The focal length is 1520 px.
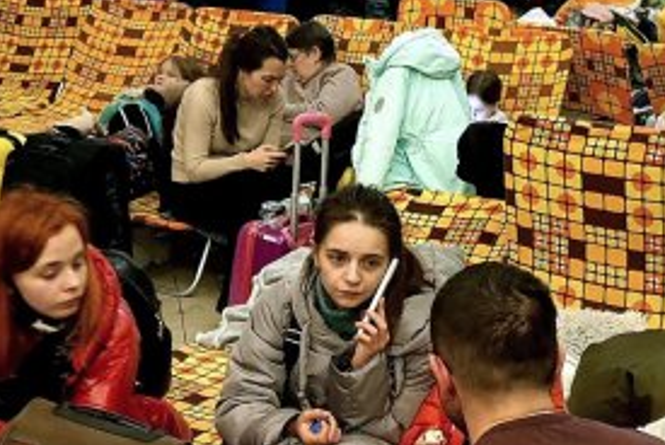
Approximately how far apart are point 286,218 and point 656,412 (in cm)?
221

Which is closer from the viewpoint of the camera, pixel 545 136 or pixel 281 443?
pixel 281 443

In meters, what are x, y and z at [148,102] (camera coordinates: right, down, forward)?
(-0.75, -0.50, 6.36)

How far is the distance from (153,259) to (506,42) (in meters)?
1.81

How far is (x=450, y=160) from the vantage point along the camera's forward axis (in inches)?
217

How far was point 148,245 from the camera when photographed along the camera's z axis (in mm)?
6342

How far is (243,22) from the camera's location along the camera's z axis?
278 inches

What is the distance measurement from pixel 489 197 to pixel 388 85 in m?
0.57

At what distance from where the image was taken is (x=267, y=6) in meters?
11.6

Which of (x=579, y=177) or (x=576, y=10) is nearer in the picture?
(x=579, y=177)

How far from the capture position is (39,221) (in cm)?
302

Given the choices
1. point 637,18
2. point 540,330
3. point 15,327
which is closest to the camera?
point 540,330

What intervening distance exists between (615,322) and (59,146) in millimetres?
2387

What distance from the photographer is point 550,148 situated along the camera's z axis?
433cm

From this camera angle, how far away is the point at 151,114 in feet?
20.7

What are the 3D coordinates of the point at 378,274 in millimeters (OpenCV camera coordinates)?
(97, 109, 3218)

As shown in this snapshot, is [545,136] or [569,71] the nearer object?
[545,136]

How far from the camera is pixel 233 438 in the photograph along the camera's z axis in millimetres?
3283

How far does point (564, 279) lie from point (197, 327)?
161 cm

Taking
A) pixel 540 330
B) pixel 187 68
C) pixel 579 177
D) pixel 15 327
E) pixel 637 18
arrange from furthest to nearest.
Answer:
pixel 637 18 > pixel 187 68 > pixel 579 177 > pixel 15 327 > pixel 540 330

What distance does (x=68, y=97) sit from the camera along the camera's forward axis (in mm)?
7578

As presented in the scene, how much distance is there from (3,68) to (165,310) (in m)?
2.84

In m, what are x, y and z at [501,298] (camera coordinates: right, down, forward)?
(0.21, 0.10, 1.91)
